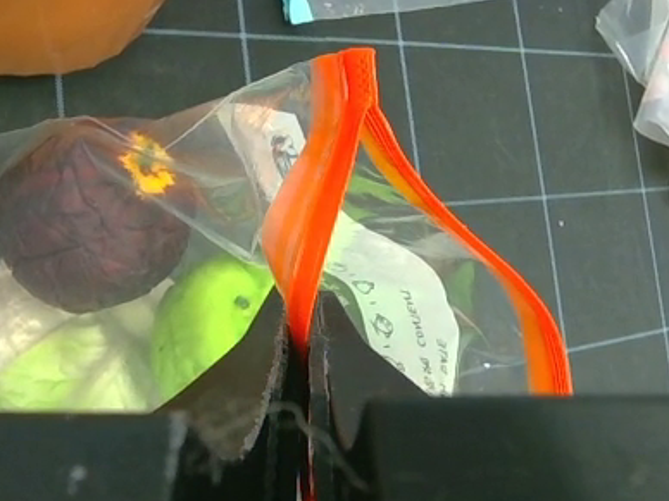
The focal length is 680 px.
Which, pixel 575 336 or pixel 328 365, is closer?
pixel 328 365

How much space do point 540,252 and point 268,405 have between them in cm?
42.0

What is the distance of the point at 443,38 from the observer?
0.454m

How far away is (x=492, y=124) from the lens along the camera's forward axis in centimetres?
46.5

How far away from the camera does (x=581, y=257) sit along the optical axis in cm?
49.2

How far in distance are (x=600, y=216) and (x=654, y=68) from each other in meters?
0.117

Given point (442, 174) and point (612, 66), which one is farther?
point (612, 66)

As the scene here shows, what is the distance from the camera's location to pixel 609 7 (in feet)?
1.678

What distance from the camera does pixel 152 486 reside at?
33mm

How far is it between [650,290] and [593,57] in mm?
183

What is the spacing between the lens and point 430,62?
1.465 ft

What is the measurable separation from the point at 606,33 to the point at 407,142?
0.658ft

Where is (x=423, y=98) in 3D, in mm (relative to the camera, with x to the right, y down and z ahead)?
(58, -99, 442)

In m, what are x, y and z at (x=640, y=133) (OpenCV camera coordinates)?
(0.241, -0.092, 0.532)

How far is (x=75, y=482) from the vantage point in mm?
32

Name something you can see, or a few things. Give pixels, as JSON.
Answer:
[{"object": "dark purple fruit", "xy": [85, 212]}, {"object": "orange-red zipper", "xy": [318, 178]}]

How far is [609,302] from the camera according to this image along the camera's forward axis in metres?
0.500
